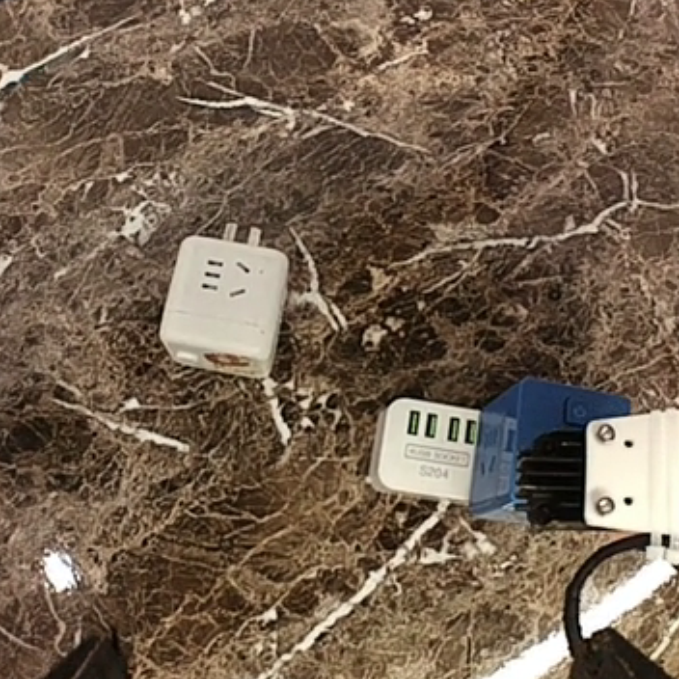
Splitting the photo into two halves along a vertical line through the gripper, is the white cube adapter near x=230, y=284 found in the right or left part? left
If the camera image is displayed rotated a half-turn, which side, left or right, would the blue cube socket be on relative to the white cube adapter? left
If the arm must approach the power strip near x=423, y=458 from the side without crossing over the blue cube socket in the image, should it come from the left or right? left
